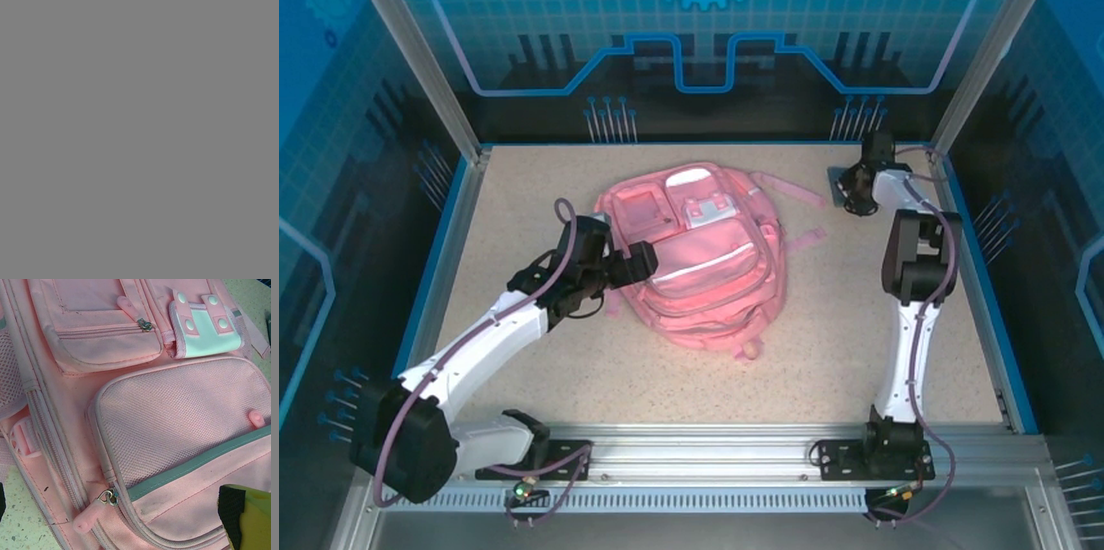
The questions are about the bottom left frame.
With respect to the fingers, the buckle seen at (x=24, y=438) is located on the left.
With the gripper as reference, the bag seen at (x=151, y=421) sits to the right.
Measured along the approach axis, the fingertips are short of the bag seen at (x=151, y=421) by 97 mm.
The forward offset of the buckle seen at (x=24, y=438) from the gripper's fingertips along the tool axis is 82 mm.
